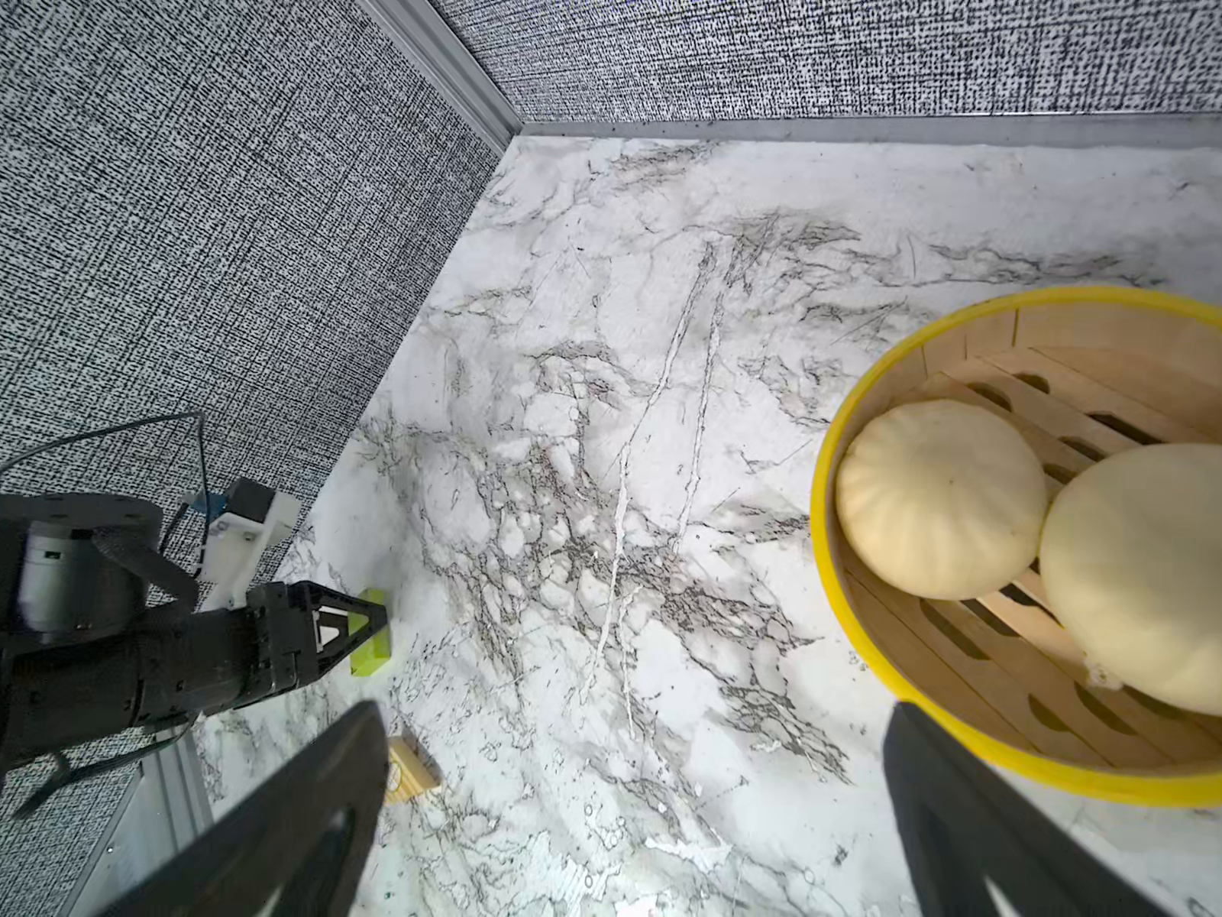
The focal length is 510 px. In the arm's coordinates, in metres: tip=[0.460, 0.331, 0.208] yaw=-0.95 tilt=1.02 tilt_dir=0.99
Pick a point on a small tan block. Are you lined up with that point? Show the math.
Small tan block: pixel (412, 762)
Spot straight below the gripper: (836, 715)
Error right in the picture ≈ -0.292 m
Error up in the picture ≈ -0.027 m
Picture right, in the arm's axes = (cos(yaw), sin(yaw)) = (cos(-0.95), sin(-0.95)) = (0.582, -0.813)
Picture up, in the arm's axes = (-sin(yaw), cos(yaw)) = (0.813, 0.582)
Move = error right × picture right + error up × picture up = -0.292 × (0.582, -0.813) + (-0.027) × (0.813, 0.582) = (-0.192, 0.222) m
New position = tip + move = (0.460, 0.331) + (-0.192, 0.222) = (0.268, 0.553) m
Distance to move = √((-0.192)² + 0.222²) = 0.294 m
Lined up (within 0.02 m)? 0.294 ≥ 0.02, so no
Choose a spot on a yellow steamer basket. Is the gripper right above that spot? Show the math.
Yellow steamer basket: pixel (823, 492)
Spot straight below the gripper: (836, 715)
Error right in the picture ≈ 0.021 m, ignoring height (the point only appears left of the landing spot because of the viewpoint)
Error up in the picture ≈ 0.080 m
Picture right, in the arm's axes = (cos(yaw), sin(yaw)) = (cos(-0.95), sin(-0.95)) = (0.582, -0.813)
Picture up, in the arm's axes = (-sin(yaw), cos(yaw)) = (0.813, 0.582)
Move = error right × picture right + error up × picture up = 0.021 × (0.582, -0.813) + 0.080 × (0.813, 0.582) = (0.077, 0.029) m
New position = tip + move = (0.460, 0.331) + (0.077, 0.029) = (0.537, 0.360) m
Distance to move = √(0.077² + 0.029²) = 0.082 m
Lined up (within 0.02 m)? 0.082 ≥ 0.02, so no
